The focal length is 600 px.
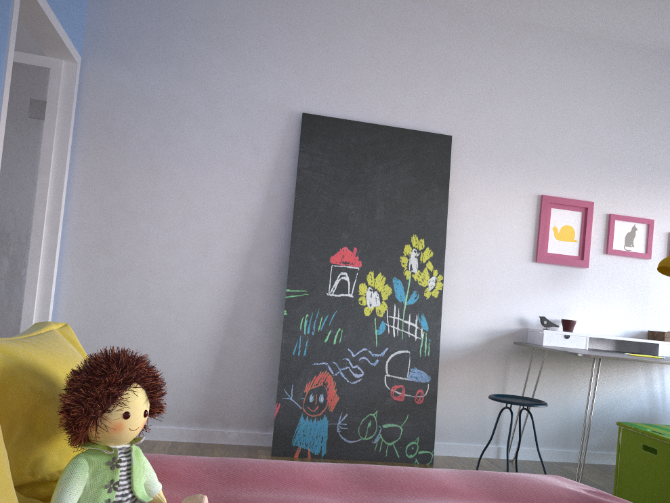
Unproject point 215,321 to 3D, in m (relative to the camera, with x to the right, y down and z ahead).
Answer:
(-0.71, 0.41, 3.52)

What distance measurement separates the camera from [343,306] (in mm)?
3520

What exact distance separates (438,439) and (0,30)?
3118mm

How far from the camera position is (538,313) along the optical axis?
390 cm

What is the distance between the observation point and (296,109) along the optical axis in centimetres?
370

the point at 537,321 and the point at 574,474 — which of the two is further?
the point at 537,321

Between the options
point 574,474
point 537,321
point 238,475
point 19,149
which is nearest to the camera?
point 238,475

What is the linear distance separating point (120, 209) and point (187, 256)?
18.1 inches

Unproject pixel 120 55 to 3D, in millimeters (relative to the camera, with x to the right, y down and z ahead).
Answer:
(-1241, -1130, 3531)

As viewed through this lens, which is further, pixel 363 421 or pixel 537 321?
pixel 537 321

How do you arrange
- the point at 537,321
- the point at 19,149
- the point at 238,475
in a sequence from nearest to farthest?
the point at 238,475, the point at 19,149, the point at 537,321

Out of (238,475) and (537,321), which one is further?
(537,321)

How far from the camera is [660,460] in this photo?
2.77 metres

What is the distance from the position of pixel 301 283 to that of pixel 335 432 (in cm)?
88

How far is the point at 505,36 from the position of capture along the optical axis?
398 centimetres

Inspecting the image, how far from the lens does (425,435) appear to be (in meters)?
3.49

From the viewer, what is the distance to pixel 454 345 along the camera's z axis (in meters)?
3.78

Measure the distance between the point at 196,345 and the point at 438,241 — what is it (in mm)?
1588

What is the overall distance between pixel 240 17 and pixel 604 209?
2640 mm

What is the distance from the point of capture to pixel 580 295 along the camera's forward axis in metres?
3.96

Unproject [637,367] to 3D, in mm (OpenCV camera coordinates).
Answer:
(2034, 778, 4001)

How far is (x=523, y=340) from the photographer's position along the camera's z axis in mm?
3864

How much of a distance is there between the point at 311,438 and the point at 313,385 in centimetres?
30
